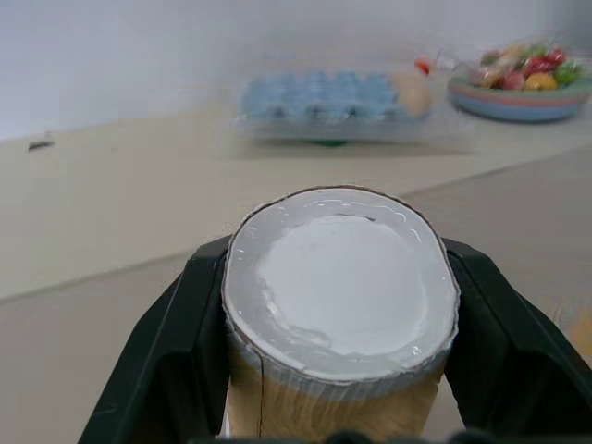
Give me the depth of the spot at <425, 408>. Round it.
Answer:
~8 centimetres.
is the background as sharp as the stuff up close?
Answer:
no, the background is blurrier than the object up close.
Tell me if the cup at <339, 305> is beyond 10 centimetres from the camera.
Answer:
No.
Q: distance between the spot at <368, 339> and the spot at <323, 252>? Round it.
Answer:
~2 centimetres.
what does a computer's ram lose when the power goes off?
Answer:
the data stored in it
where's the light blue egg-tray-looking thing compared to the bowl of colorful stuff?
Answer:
to the left of it
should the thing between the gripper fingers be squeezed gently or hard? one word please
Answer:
gently
